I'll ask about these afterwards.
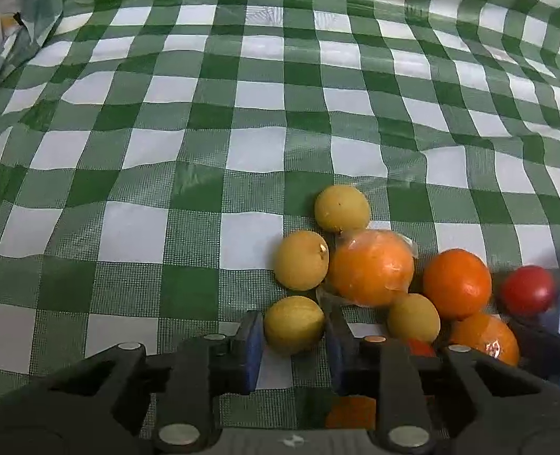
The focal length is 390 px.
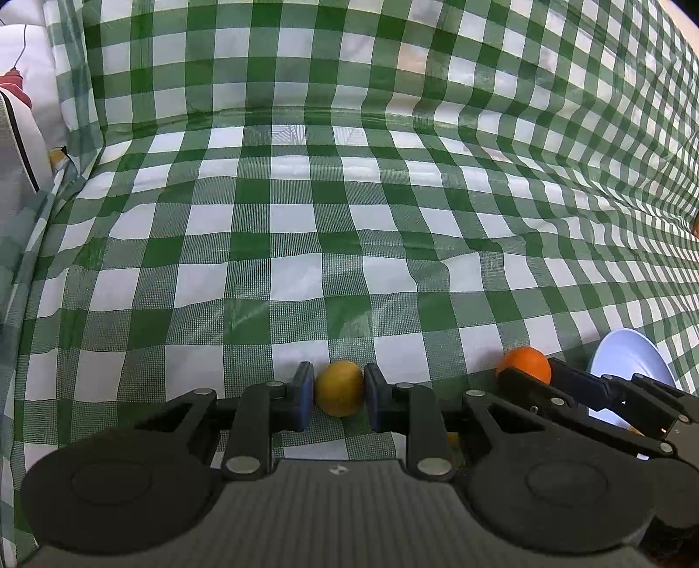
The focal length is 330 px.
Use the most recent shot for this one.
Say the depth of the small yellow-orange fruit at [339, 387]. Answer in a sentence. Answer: The camera's distance to the small yellow-orange fruit at [339, 387] comes out to 142 millimeters.
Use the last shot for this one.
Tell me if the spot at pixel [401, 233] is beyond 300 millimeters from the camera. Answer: Nope.
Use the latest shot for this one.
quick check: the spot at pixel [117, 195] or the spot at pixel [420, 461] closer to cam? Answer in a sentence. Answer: Of the two, the spot at pixel [117, 195] and the spot at pixel [420, 461], the one nearest the camera is the spot at pixel [420, 461].
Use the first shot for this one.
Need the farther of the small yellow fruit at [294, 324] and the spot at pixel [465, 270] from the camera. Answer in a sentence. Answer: Of the two, the small yellow fruit at [294, 324] and the spot at pixel [465, 270], the farther is the spot at pixel [465, 270].
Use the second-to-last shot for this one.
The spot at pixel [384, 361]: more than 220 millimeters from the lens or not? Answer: Nope.
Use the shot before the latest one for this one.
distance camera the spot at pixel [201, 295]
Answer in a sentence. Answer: The camera is separated from the spot at pixel [201, 295] by 176 millimeters.
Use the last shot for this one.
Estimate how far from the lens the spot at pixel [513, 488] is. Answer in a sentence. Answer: The depth at the spot at pixel [513, 488] is 48 millimeters.
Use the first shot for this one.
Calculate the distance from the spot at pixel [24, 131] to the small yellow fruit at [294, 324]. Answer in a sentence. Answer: The segment joining the spot at pixel [24, 131] and the small yellow fruit at [294, 324] has a length of 204 millimeters.
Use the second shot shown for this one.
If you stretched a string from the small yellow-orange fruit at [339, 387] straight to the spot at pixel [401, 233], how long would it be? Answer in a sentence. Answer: The distance from the small yellow-orange fruit at [339, 387] to the spot at pixel [401, 233] is 139 millimeters.
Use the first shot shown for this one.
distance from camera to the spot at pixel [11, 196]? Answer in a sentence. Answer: The distance between the lens and the spot at pixel [11, 196] is 181 millimeters.
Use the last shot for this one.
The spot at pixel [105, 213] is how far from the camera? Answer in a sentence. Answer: Seen from the camera, the spot at pixel [105, 213] lies at a depth of 202 millimeters.
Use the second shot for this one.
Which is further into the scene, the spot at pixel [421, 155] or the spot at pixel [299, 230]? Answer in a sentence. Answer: Of the spot at pixel [421, 155] and the spot at pixel [299, 230], the one sitting further away is the spot at pixel [421, 155].
